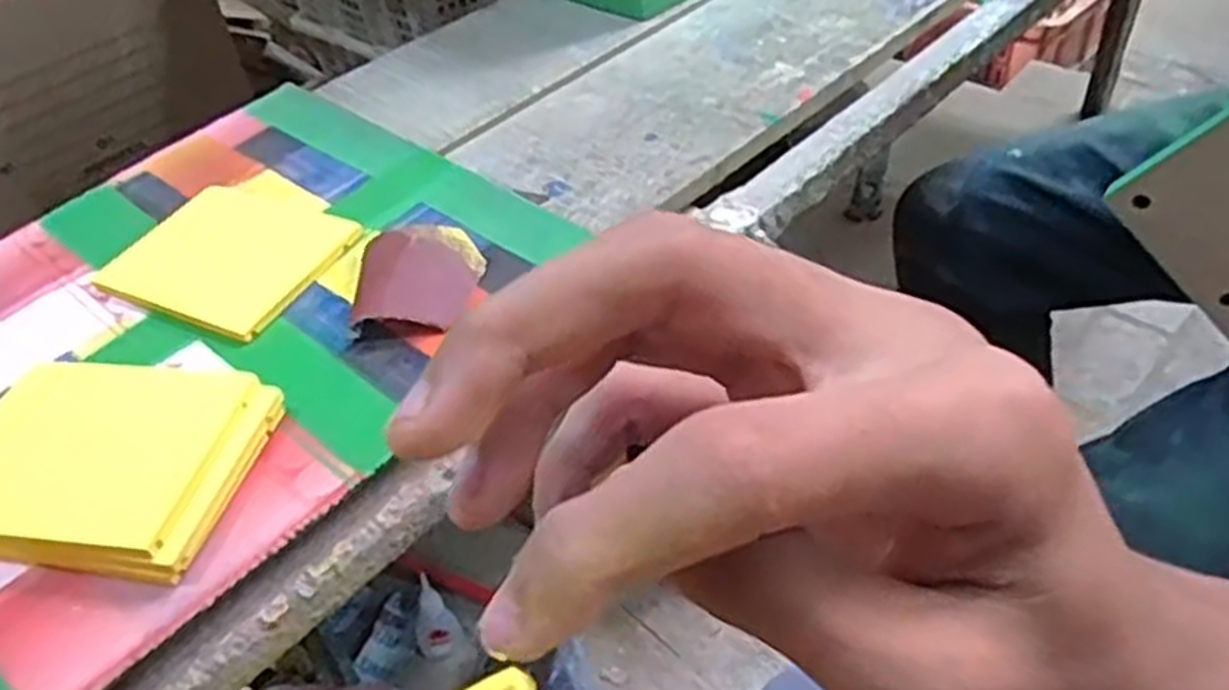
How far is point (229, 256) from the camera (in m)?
0.623
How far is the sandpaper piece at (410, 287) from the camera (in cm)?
56.7
